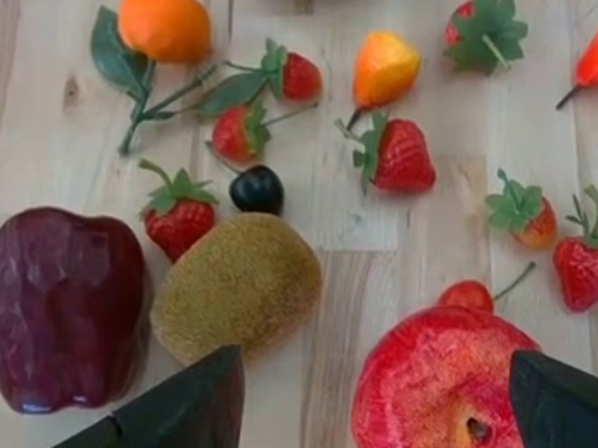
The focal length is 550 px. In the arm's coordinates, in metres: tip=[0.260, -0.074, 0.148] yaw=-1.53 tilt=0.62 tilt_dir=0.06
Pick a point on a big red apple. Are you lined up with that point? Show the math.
Big red apple: at (440, 409)
Where the gripper would land if it went straight down: (362, 397)
Gap right in the image ≈ 0.025 m
Gap up in the image ≈ -0.005 m
Image right, in the arm's axes = (cos(yaw), sin(yaw)) = (cos(-1.53), sin(-1.53)) = (0.041, -0.999)
Image up, in the arm's axes = (-sin(yaw), cos(yaw)) = (0.999, 0.041)
Move = gap right × image right + gap up × image up = 0.025 × (0.041, -0.999) + (-0.005) × (0.999, 0.041) = (-0.004, -0.025) m
New position = tip + move = (0.260, -0.074) + (-0.004, -0.025) = (0.256, -0.099) m
Length of the move = √((-0.004)² + (-0.025)²) = 0.025 m
Lined up (within 0.02 m)? 0.025 ≥ 0.02, so no
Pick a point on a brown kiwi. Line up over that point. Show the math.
Brown kiwi: at (234, 287)
Where the gripper would land if it went straight down: (362, 397)
Gap right in the image ≈ -0.048 m
Gap up in the image ≈ 0.042 m
Image right, in the arm's axes = (cos(yaw), sin(yaw)) = (cos(-1.53), sin(-1.53)) = (0.041, -0.999)
Image up, in the arm's axes = (-sin(yaw), cos(yaw)) = (0.999, 0.041)
Move = gap right × image right + gap up × image up = -0.048 × (0.041, -0.999) + 0.042 × (0.999, 0.041) = (0.040, 0.050) m
New position = tip + move = (0.260, -0.074) + (0.040, 0.050) = (0.300, -0.024) m
Length of the move = √(0.040² + 0.050²) = 0.064 m
Lined up to begin with (within 0.02 m)? 0.064 ≥ 0.02, so no
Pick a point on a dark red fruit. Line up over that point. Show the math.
Dark red fruit: at (58, 304)
Where the gripper would land if it went straight down: (362, 397)
Gap right in the image ≈ -0.115 m
Gap up in the image ≈ 0.035 m
Image right, in the arm's axes = (cos(yaw), sin(yaw)) = (cos(-1.53), sin(-1.53)) = (0.041, -0.999)
Image up, in the arm's axes = (-sin(yaw), cos(yaw)) = (0.999, 0.041)
Move = gap right × image right + gap up × image up = -0.115 × (0.041, -0.999) + 0.035 × (0.999, 0.041) = (0.030, 0.116) m
New position = tip + move = (0.260, -0.074) + (0.030, 0.116) = (0.290, 0.042) m
Length of the move = √(0.030² + 0.116²) = 0.120 m
Lined up to begin with (within 0.02 m)? 0.120 ≥ 0.02, so no
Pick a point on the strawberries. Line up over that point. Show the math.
Strawberries: at (396, 155)
Where the gripper would land if it went straight down: (362, 397)
Gap right in the image ≈ 0.017 m
Gap up in the image ≈ 0.105 m
Image right, in the arm's axes = (cos(yaw), sin(yaw)) = (cos(-1.53), sin(-1.53)) = (0.041, -0.999)
Image up, in the arm's axes = (-sin(yaw), cos(yaw)) = (0.999, 0.041)
Move = gap right × image right + gap up × image up = 0.017 × (0.041, -0.999) + 0.105 × (0.999, 0.041) = (0.106, -0.013) m
New position = tip + move = (0.260, -0.074) + (0.106, -0.013) = (0.366, -0.087) m
Length of the move = √(0.106² + (-0.013)²) = 0.107 m
Lined up to begin with (within 0.02 m)? 0.107 ≥ 0.02, so no
